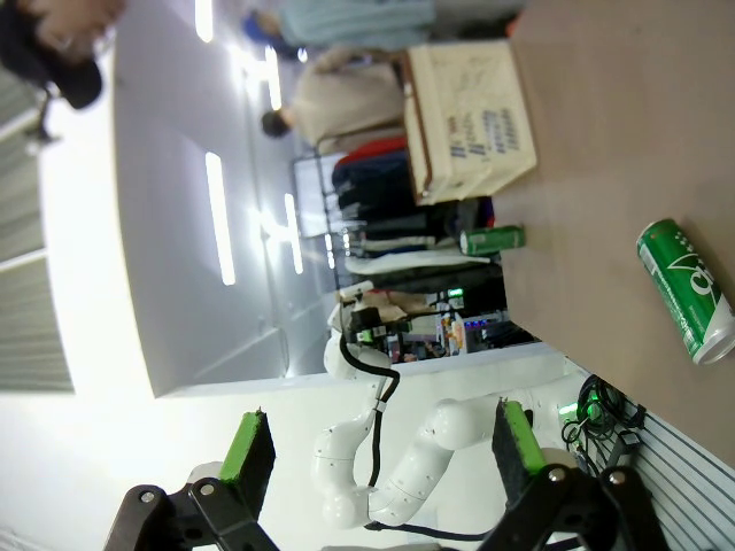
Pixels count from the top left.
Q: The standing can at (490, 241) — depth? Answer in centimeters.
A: 86.6 cm.
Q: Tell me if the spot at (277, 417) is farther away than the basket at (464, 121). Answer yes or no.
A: Yes.
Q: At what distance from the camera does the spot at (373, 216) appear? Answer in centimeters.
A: 199.0 cm.
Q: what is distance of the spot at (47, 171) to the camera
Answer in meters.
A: 1.848 m.
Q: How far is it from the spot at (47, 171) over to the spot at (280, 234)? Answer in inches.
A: 107.3 in.
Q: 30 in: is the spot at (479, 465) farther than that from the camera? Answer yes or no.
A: Yes.
